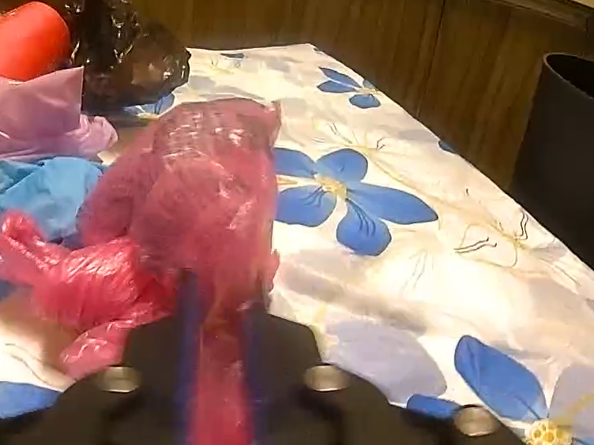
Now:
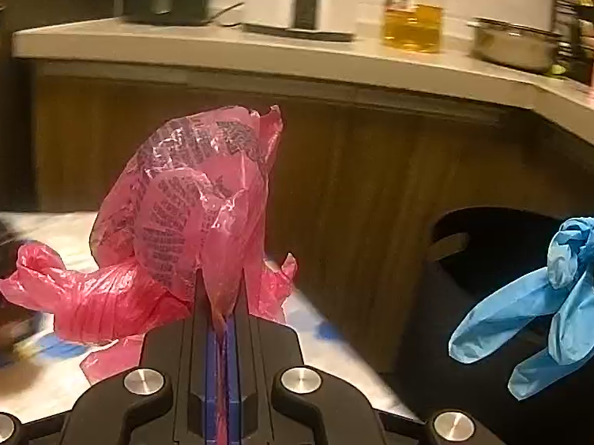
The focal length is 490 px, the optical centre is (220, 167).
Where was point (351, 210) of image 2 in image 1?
[437, 93]
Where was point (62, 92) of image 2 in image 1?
out of view
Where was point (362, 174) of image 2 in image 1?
[451, 58]
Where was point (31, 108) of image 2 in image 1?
out of view
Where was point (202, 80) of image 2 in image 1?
out of view
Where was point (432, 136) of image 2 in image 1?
[520, 29]
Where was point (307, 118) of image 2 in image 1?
out of view
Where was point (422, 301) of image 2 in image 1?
[541, 115]
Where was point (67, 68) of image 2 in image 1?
out of view
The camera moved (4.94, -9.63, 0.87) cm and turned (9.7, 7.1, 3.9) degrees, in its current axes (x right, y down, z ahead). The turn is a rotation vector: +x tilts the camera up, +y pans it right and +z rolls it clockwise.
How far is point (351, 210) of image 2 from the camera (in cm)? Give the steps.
Match in image 1: (437, 93)
Lens distortion: too large to triangulate
Estimated depth ≈ 90.3 cm
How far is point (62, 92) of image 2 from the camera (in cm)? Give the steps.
Match in image 1: out of view, so can't triangulate
Estimated depth ≈ 91.4 cm
